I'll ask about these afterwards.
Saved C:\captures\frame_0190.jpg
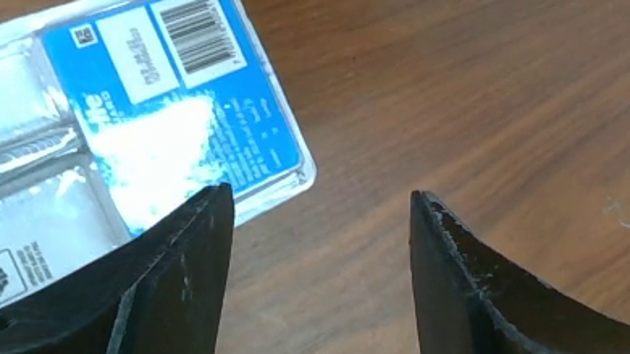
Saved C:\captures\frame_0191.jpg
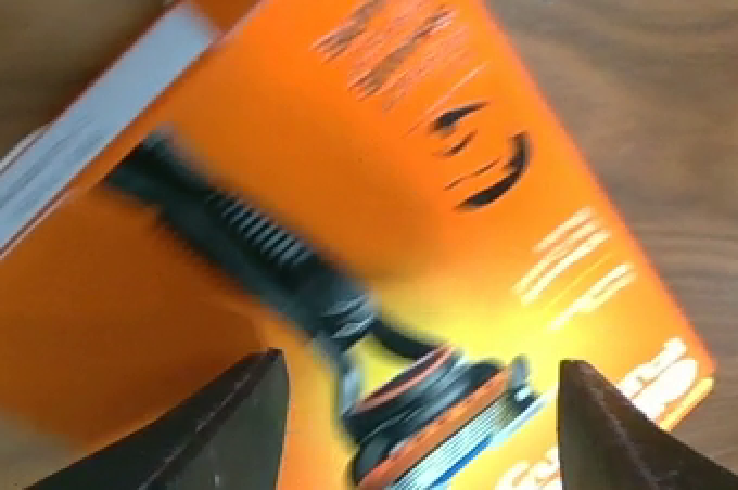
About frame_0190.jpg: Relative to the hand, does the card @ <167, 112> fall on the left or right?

left

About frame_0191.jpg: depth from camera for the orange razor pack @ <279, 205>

Roughly 13.8cm from the viewpoint.

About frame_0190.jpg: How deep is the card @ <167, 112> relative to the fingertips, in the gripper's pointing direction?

6.7cm along the approach axis.

